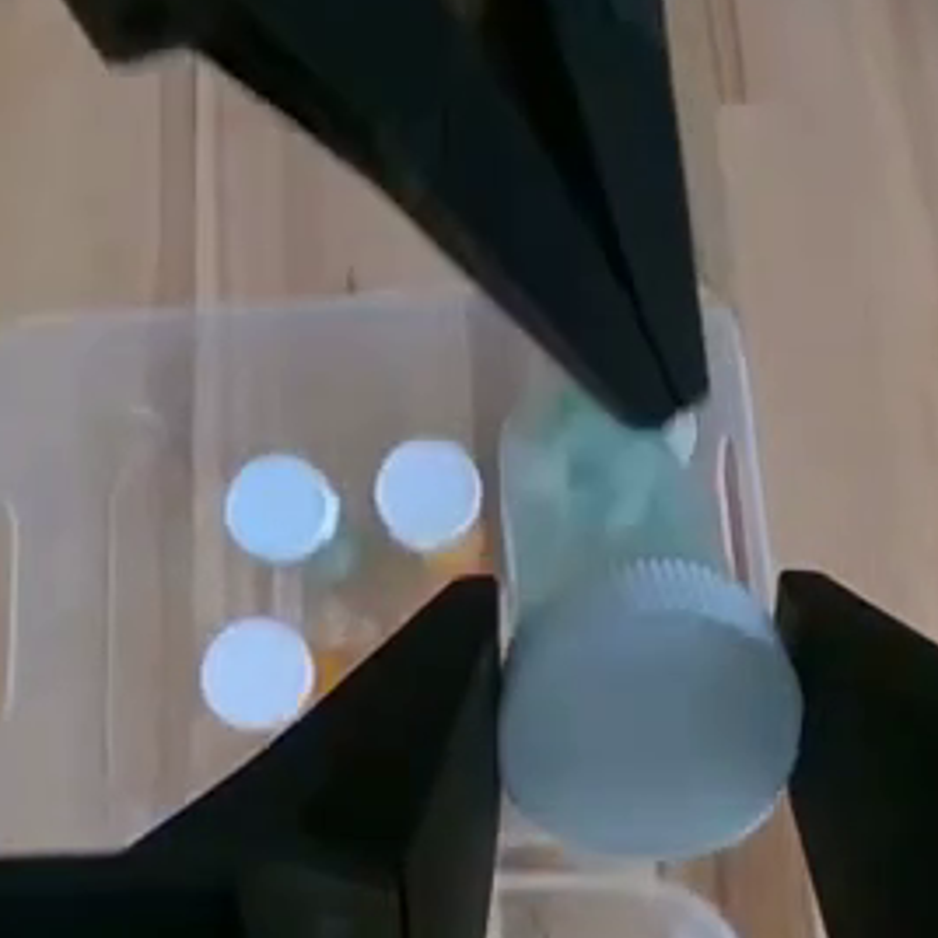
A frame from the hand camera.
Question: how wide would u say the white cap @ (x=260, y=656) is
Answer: 2.7 centimetres.

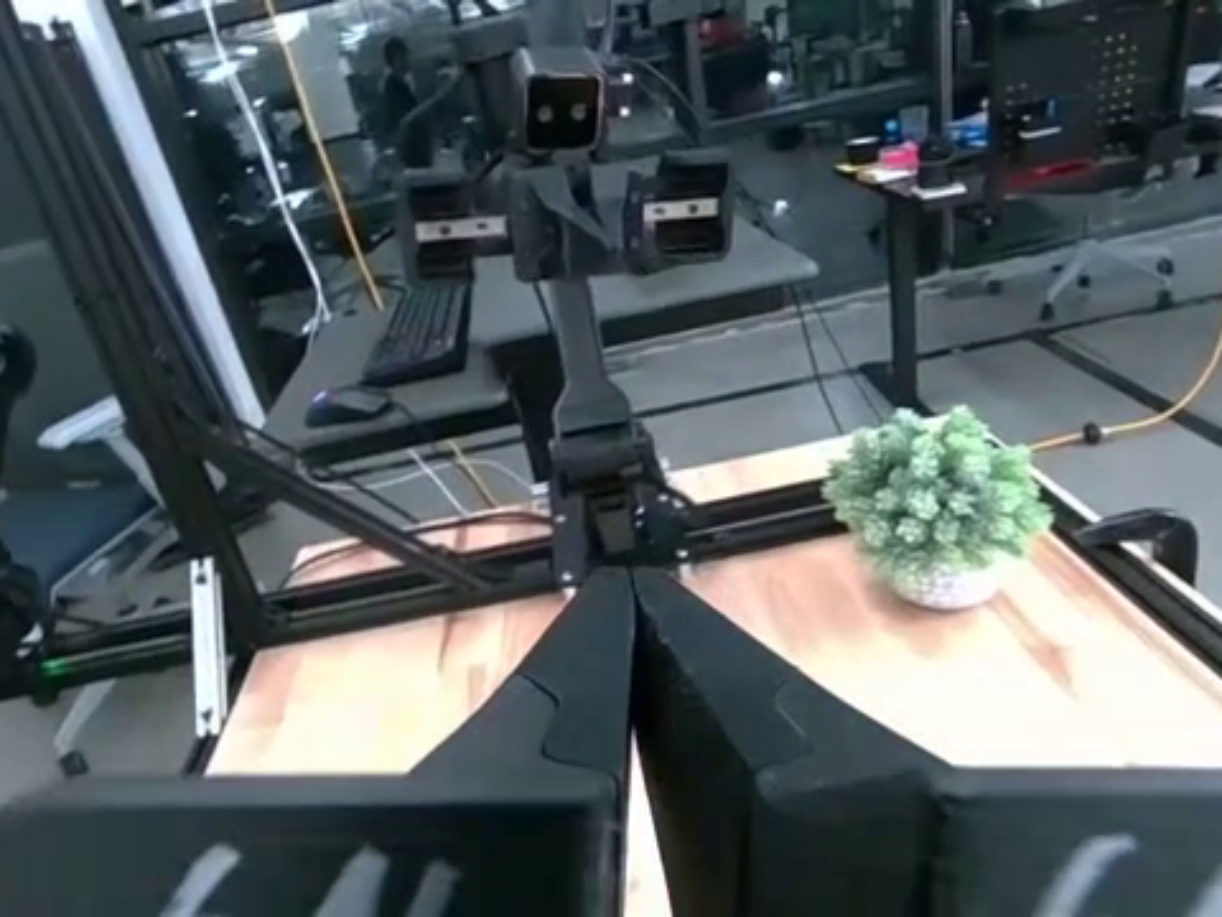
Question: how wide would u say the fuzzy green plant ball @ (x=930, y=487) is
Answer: 13.4 centimetres.

